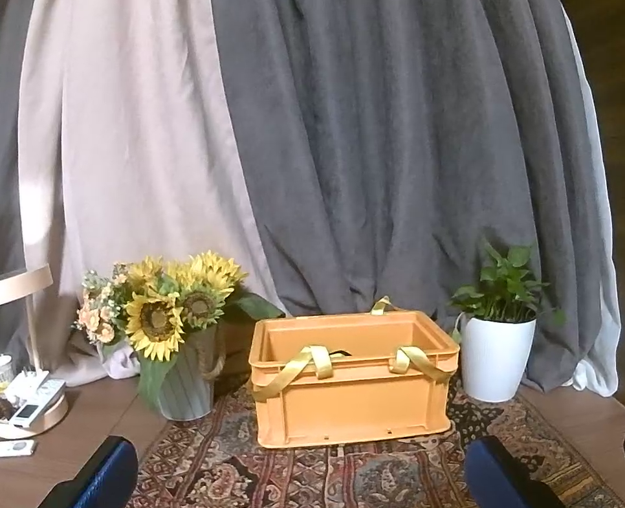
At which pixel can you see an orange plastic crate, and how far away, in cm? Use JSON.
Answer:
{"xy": [350, 397], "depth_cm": 52.6}

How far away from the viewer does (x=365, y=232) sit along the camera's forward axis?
2.466ft

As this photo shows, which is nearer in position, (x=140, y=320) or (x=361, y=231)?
(x=140, y=320)

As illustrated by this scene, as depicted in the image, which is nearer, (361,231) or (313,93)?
(313,93)

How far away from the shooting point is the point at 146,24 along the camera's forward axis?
648mm

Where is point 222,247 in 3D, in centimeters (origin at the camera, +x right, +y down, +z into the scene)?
(-16.8, -1.4, 73.2)

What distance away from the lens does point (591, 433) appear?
0.48 metres

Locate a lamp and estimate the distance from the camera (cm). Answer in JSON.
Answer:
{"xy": [10, 290], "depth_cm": 51.5}

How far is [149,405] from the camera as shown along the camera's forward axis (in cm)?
66.4

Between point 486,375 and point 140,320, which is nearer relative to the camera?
point 140,320

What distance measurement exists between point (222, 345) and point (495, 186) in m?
0.57

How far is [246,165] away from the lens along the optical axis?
77.4cm

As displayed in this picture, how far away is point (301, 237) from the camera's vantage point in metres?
0.74

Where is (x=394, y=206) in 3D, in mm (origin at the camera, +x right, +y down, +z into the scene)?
(147, -89, 703)

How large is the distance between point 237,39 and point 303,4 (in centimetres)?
14.6

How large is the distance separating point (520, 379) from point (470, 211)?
13.51 inches

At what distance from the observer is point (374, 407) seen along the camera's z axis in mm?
532

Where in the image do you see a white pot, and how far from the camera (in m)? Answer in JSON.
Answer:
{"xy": [495, 355], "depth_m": 0.605}

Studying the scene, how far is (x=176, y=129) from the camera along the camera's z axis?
686mm

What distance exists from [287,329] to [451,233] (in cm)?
38.3
